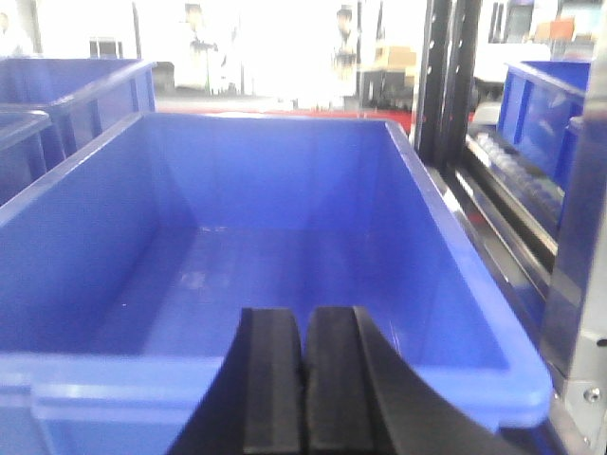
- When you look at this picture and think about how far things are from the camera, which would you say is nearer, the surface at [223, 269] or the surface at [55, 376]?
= surface at [55, 376]
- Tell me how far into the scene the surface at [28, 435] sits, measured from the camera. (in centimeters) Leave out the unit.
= 24
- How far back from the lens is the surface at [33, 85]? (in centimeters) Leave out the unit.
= 107
